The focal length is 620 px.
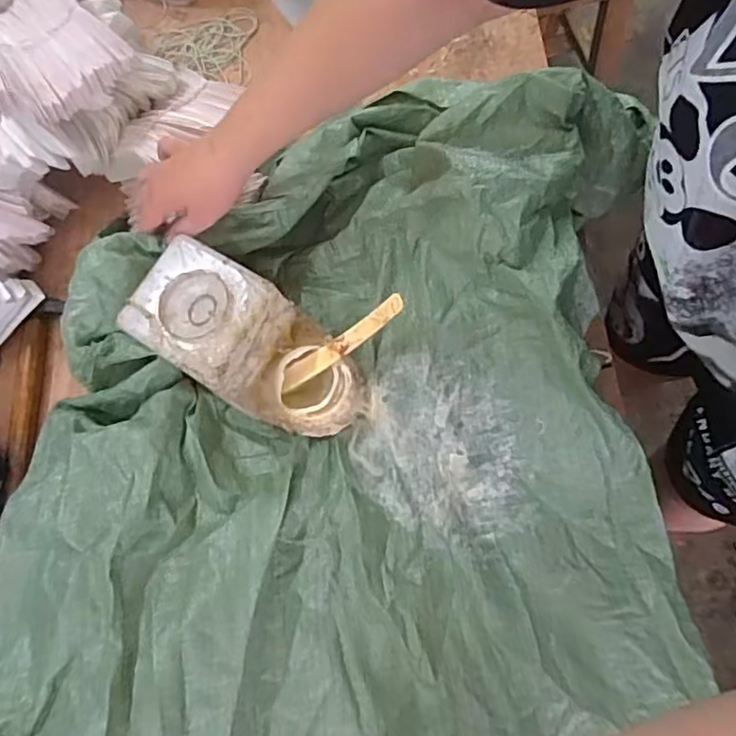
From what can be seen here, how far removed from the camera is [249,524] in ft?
1.825

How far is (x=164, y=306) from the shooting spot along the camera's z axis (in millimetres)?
526

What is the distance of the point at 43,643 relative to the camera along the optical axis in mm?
507

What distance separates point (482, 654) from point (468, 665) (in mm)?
15

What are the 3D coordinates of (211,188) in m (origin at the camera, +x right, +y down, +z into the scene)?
(-0.133, -0.155, 0.501)

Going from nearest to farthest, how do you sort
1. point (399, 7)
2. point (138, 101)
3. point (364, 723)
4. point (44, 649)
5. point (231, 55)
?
point (399, 7), point (44, 649), point (364, 723), point (138, 101), point (231, 55)

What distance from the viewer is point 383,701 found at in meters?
0.567

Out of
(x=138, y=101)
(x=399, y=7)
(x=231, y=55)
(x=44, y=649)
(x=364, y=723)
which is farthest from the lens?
(x=231, y=55)

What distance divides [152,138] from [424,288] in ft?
1.037

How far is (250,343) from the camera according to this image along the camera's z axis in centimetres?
52.5

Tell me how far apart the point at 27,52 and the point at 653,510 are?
704 millimetres

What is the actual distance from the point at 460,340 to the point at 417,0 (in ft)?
0.957

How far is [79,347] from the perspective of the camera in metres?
0.543

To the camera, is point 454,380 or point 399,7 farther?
point 454,380

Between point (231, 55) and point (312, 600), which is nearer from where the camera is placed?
point (312, 600)

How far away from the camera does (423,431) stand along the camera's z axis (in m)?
0.587

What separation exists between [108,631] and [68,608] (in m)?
0.036

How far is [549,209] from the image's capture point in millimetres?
528

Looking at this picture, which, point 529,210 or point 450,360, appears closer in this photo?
point 529,210

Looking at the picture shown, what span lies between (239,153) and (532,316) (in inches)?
11.08

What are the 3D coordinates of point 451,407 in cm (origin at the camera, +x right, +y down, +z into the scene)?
(7.5, 3.0, 57.8)

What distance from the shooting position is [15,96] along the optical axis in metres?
0.492

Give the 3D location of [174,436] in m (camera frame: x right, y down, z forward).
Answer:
(-0.176, 0.057, 0.564)
